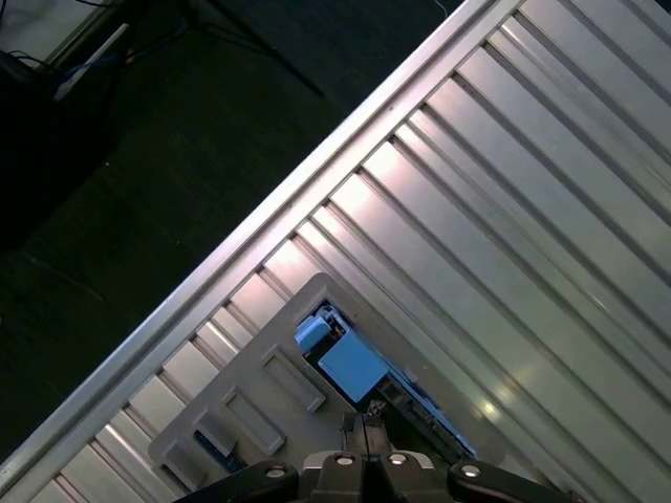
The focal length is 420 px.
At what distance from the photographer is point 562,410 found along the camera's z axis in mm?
342

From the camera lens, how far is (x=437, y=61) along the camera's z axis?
357 millimetres

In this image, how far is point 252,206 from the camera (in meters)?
1.139

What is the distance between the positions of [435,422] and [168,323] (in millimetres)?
241

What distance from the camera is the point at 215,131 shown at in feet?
3.779

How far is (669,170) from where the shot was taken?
0.351 meters

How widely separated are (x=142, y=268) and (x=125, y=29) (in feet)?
1.948

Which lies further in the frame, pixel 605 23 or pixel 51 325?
pixel 51 325

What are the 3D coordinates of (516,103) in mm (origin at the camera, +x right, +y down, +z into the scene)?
(156, -131, 354)

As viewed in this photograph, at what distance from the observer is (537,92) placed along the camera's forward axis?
35.5 cm

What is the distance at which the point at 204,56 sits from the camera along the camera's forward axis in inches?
45.91

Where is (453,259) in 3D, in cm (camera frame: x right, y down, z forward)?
(9.9, 0.3, 34.8)

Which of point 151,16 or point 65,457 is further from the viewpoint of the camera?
point 151,16

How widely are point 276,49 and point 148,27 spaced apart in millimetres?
372

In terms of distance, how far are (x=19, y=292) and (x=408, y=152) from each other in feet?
4.053

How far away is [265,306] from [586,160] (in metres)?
0.299

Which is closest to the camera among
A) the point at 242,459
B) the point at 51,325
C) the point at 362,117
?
the point at 242,459

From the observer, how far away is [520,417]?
34.2 cm

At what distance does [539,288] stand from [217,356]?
0.274m

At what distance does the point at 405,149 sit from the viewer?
1.162 feet

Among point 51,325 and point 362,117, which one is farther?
point 51,325

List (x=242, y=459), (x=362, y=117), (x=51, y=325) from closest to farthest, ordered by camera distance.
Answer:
(x=242, y=459) < (x=362, y=117) < (x=51, y=325)

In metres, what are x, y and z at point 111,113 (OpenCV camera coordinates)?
(-0.631, -0.402, 1.159)
